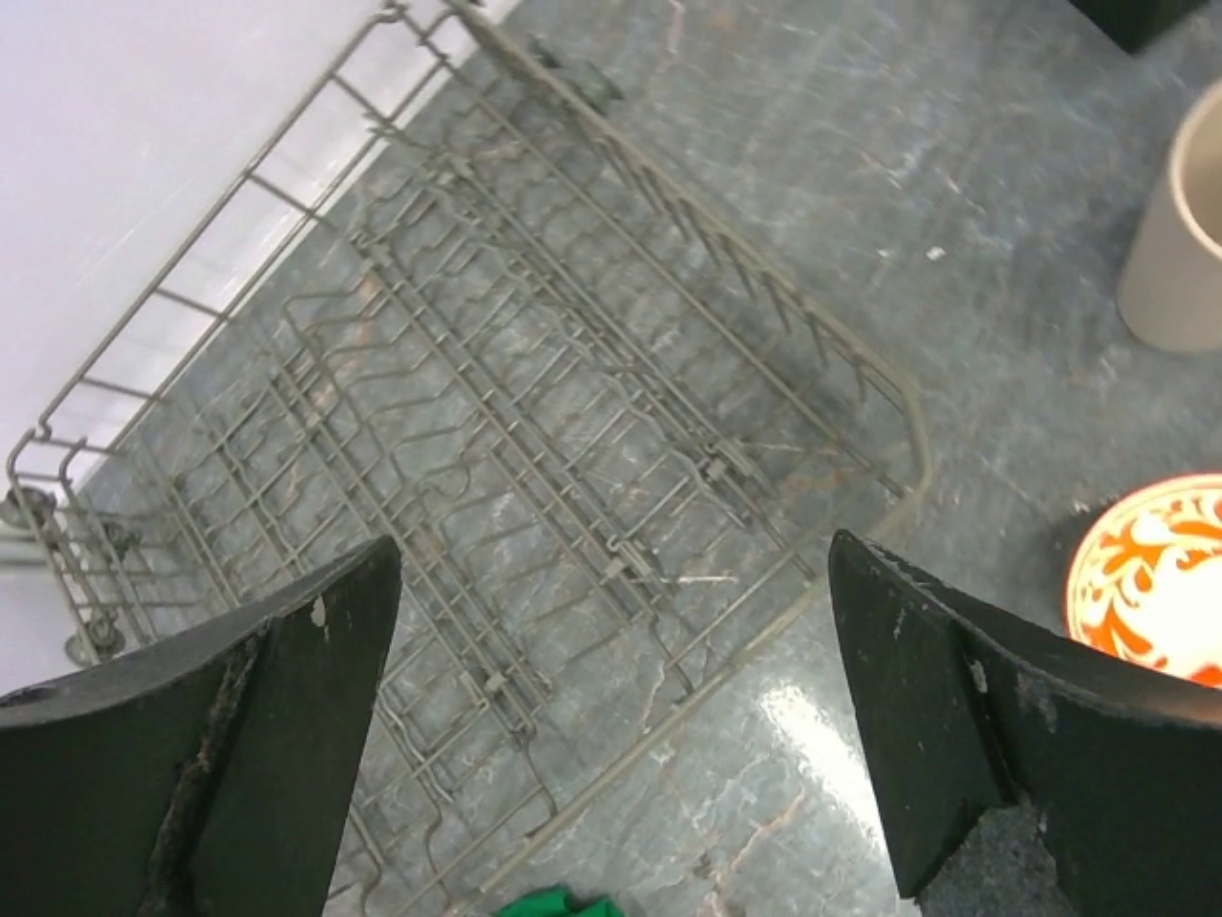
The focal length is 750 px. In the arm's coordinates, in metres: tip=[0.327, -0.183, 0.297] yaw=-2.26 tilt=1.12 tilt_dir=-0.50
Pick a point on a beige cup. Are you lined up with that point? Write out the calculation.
Beige cup: at (1169, 297)
Going straight down, the gripper lands at: (802, 594)
Error right in the image ≈ 0.166 m
Error up in the image ≈ 0.118 m
Image right, in the arm's axes = (cos(yaw), sin(yaw)) = (cos(-2.26), sin(-2.26)) = (-0.636, -0.772)
Image up, in the arm's axes = (-sin(yaw), cos(yaw)) = (0.772, -0.636)
Move = error right * image right + error up * image up = 0.166 * (-0.636, -0.772) + 0.118 * (0.772, -0.636) = (-0.014, -0.203) m
New position = tip + move = (0.327, -0.183) + (-0.014, -0.203) = (0.313, -0.386) m
Distance to move = sqrt((-0.014)^2 + (-0.203)^2) = 0.203 m
Lined up (within 0.02 m)? 0.203 >= 0.02, so no
